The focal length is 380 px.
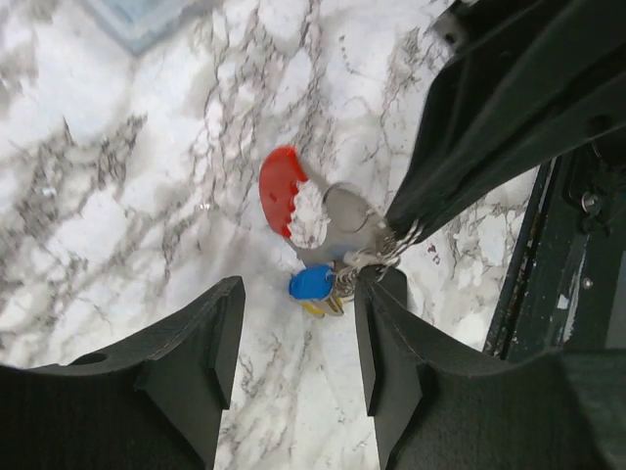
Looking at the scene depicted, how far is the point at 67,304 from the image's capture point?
27.0 centimetres

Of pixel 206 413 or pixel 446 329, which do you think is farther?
pixel 446 329

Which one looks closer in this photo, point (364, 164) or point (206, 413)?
point (206, 413)

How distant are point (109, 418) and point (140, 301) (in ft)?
0.832

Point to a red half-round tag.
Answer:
(279, 190)

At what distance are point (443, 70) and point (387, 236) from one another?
0.267 feet

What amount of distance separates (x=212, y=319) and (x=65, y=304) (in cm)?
22.3

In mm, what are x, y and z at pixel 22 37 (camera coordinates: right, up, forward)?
(-224, 154, 289)

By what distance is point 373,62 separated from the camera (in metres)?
0.395

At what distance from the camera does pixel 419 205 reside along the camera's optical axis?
16.0cm

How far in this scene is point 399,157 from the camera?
1.265 feet

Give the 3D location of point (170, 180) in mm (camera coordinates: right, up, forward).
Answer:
(-117, 48, 308)

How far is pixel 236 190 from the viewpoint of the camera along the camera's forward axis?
325mm

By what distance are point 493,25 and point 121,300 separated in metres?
0.287

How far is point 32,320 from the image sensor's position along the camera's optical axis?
0.262 m

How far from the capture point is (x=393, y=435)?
0.084 metres

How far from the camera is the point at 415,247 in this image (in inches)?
14.74

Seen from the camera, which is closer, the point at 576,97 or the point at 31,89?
the point at 576,97
